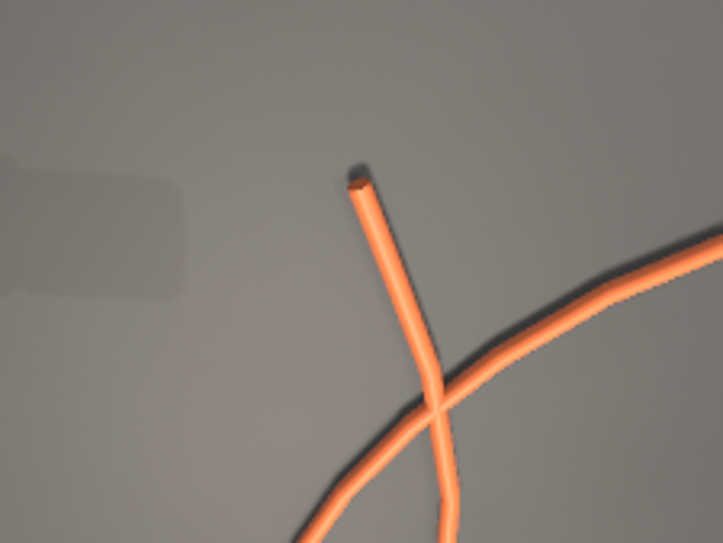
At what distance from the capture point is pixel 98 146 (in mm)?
170

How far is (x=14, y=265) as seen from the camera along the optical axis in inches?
7.10

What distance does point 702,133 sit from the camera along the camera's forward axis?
179mm

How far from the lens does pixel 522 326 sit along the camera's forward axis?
197 mm
